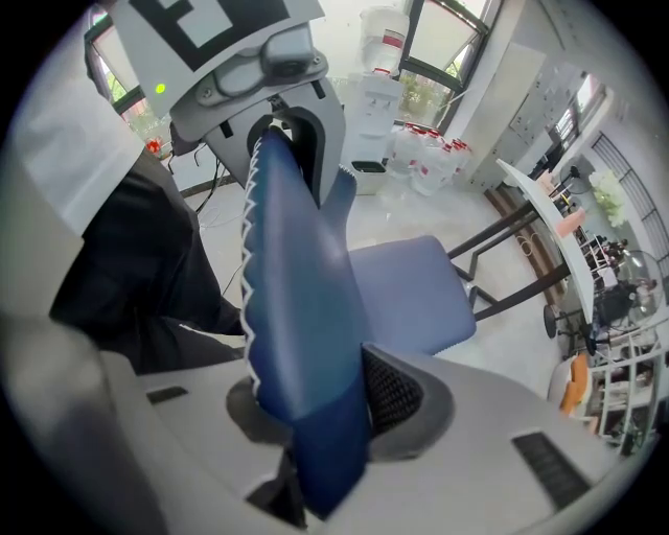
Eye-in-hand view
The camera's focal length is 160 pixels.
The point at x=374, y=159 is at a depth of 114.5 centimetres.
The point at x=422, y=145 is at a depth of 110.2 centimetres.
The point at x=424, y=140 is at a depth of 107.9 centimetres.
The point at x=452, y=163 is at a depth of 110.1 centimetres.
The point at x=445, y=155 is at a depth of 103.9 centimetres.
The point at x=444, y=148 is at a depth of 101.2 centimetres.
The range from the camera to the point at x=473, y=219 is 136.8 centimetres.
